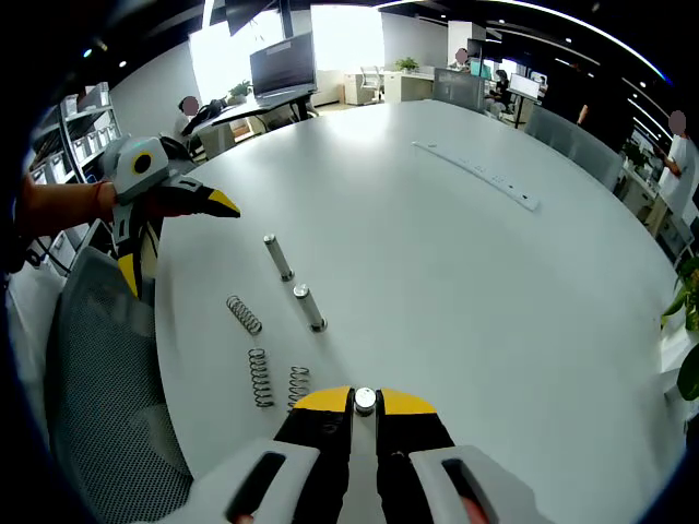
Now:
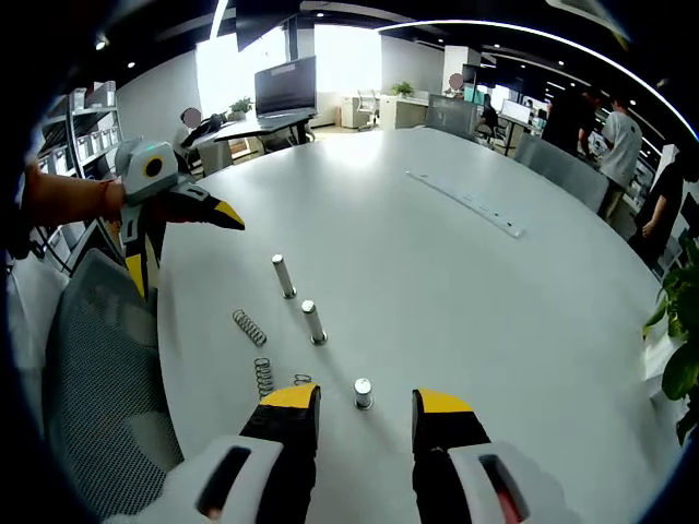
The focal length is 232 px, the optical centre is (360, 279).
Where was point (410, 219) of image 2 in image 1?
[417, 192]
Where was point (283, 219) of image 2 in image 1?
[282, 198]
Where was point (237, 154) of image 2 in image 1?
[240, 137]
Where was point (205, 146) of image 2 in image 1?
[206, 132]
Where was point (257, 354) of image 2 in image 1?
[252, 344]
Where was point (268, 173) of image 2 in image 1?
[269, 151]
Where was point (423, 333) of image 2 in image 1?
[432, 317]
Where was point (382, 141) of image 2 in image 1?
[388, 115]
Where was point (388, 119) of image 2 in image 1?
[393, 94]
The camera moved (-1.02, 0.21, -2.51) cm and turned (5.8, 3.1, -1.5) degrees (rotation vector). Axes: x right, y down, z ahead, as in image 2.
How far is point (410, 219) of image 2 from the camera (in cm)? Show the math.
Same point in image 1: (417, 192)
Lens distortion: small
With the camera's turn undone = (417, 192) rotated by (-5.8, -3.1, 1.5) degrees = (404, 220)
Disparity in x = 404 - 410 = -6 px, too small to triangulate
Depth ≈ 37.0 cm
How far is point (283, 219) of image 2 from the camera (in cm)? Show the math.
Same point in image 1: (282, 198)
Lens distortion: too large to triangulate
Depth ≈ 37.7 cm
